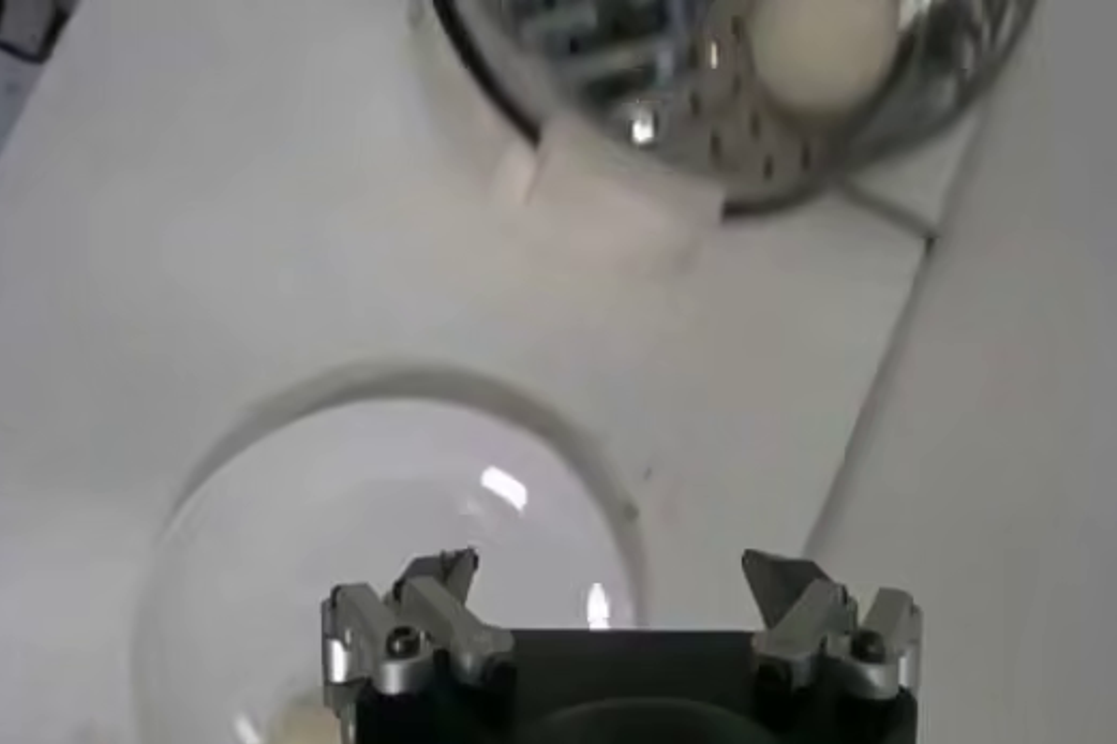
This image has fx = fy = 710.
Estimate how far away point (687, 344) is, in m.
0.525
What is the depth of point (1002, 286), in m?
0.600
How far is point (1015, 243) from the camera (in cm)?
60.0
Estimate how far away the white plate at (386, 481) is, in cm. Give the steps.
True span ~ 29.1 cm
Edges: (133, 661), (576, 476)
Apparent span = sqrt((576 - 133)**2 + (661 - 476)**2) = 480 px
Depth = focal length * true span / apparent span = 710 * 29.1 / 480 = 43.0 cm
